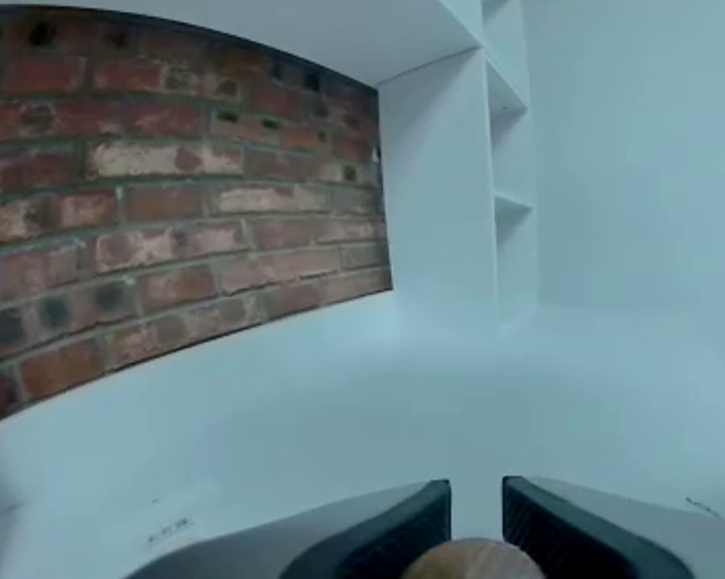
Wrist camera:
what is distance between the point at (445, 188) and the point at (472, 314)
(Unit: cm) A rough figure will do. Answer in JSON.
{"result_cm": 23}
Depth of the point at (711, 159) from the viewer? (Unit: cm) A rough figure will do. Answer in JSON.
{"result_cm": 37}
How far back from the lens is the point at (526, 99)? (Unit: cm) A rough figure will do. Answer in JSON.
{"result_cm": 62}
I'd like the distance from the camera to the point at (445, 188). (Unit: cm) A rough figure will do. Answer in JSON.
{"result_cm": 52}
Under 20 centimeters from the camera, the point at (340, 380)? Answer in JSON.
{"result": false}
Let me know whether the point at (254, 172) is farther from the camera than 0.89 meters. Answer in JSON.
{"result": false}
